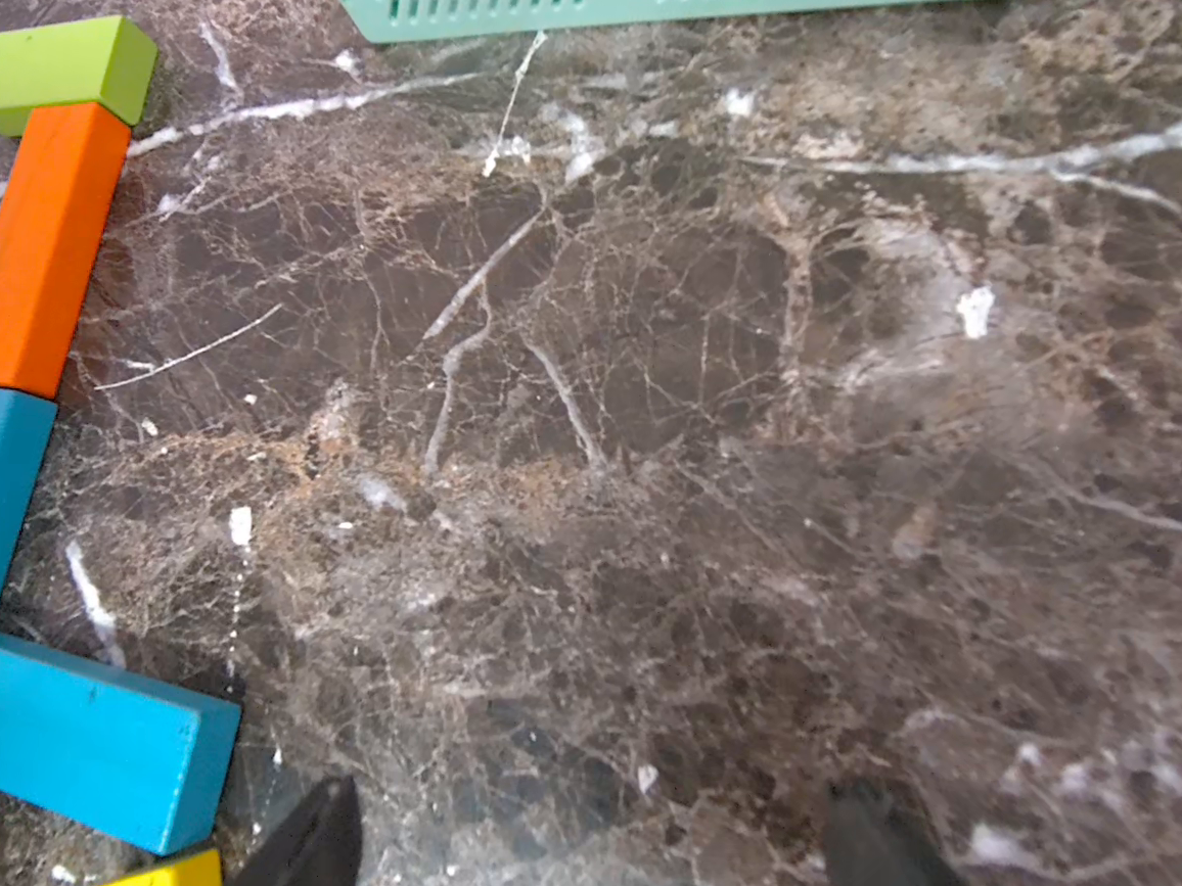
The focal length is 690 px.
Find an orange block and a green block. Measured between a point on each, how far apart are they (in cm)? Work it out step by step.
Orange block: pixel (11, 351), depth ≈ 20.2 cm
Green block: pixel (86, 60), depth ≈ 22.4 cm
Difference across the image ≈ 9.1 cm
Depth difference = 22.4 - 20.2 = 2.2 cm
Straight-line distance = √(difference across the image² + depth difference²) = √(9.1² + 2.2²) = 9.4 cm
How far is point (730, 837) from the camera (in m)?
0.140
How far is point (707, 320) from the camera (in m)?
0.167
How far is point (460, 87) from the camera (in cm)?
20.2
